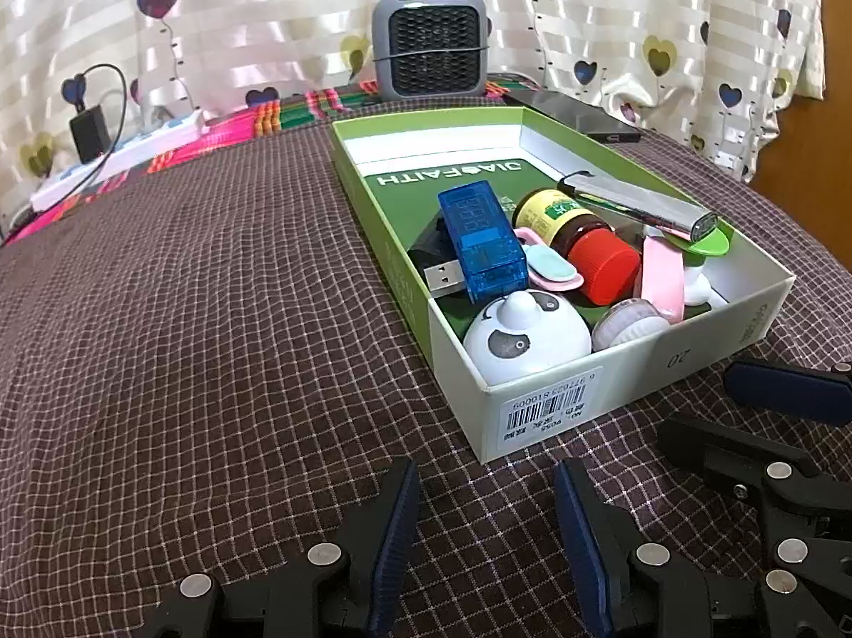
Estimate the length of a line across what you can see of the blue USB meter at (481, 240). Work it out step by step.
Real size ≈ 2.1 cm
Edge pixels: (454, 249), (513, 231)
Size in the image = √((513 - 454)² + (249 - 231)²) = 62 px
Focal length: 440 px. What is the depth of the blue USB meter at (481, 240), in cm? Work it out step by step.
Distance from the camera = focal length × real size / size in the image = 440 × 2.1 / 62 = 14.9 cm
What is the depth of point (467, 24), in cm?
34.8
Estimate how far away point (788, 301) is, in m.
0.196
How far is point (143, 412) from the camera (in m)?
0.135
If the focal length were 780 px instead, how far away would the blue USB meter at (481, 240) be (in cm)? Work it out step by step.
Distance from the camera = focal length × real size / size in the image = 780 × 2.1 / 62 = 26.4 cm
